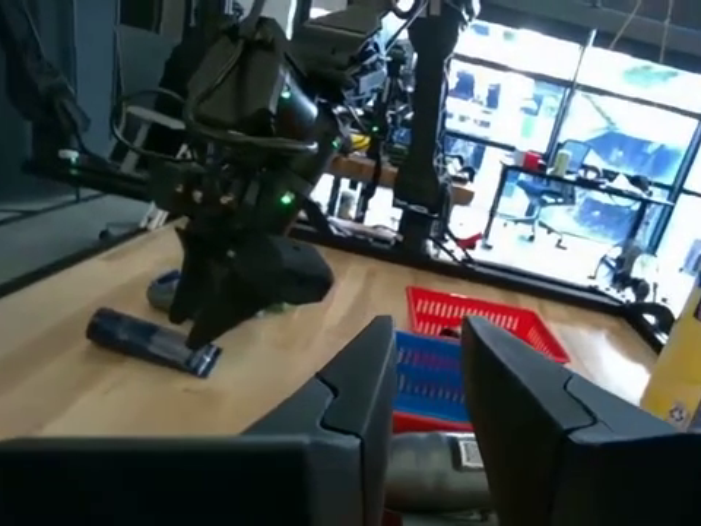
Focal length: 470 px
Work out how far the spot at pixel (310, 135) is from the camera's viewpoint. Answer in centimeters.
The depth is 34.5 cm.
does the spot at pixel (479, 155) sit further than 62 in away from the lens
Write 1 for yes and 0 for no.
1
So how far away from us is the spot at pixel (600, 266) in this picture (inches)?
Estimated at 132.2 in.
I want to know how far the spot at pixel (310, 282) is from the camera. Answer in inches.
Roughly 12.4 in from the viewpoint.
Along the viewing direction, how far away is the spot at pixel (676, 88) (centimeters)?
The spot at pixel (676, 88) sits about 345.1 cm away.
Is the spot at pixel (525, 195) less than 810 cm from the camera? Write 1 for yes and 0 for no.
1
